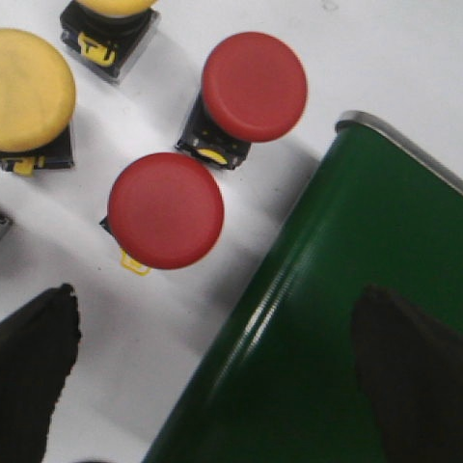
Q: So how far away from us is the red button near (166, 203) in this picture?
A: 15.2 cm.
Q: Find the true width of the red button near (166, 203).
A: 3.7 cm.
